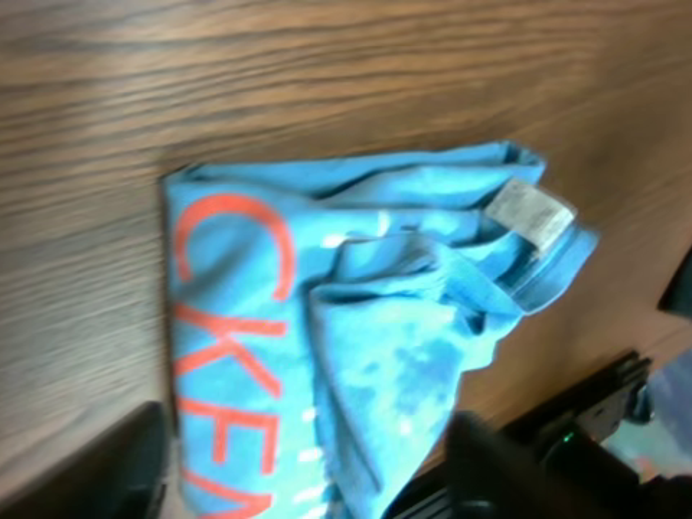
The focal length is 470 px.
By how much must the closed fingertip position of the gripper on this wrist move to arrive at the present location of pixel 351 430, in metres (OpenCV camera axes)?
(0.010, 0.040, 0.108)

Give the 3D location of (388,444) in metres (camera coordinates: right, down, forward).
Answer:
(0.018, 0.081, 0.206)

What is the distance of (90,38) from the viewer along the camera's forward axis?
16.7 cm

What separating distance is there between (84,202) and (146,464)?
14.6 cm

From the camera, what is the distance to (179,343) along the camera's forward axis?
0.210m

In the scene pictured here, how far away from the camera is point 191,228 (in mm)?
197

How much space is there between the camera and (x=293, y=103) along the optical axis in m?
0.218

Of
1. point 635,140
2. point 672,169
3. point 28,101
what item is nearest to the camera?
point 28,101

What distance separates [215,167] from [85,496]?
0.170m

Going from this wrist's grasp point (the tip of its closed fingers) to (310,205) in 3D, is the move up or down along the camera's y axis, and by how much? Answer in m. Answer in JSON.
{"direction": "up", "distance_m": 0.057}

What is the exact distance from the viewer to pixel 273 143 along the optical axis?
0.725ft

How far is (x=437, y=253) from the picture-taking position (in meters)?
0.231

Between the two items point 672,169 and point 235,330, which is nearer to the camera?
point 235,330

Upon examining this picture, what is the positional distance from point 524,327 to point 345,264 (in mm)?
244

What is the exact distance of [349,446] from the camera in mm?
209

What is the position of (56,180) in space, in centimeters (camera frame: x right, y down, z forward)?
(-11.6, -3.2, 17.9)

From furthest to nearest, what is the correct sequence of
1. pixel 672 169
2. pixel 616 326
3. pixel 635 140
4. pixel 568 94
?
pixel 616 326 → pixel 672 169 → pixel 635 140 → pixel 568 94

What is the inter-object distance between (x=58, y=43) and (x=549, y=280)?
256mm

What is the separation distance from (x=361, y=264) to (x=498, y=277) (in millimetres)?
109

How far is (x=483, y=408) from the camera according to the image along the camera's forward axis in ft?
1.361

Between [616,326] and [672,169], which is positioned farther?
[616,326]

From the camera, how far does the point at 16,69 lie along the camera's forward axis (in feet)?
0.520

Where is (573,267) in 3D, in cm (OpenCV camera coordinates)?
(12.4, 0.4, 26.6)

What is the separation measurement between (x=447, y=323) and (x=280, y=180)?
106mm

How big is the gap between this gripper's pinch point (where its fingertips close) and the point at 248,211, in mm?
116

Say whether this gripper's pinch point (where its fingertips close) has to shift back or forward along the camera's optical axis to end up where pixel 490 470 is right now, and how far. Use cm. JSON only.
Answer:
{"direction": "back", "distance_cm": 2.4}

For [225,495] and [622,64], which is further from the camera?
[622,64]
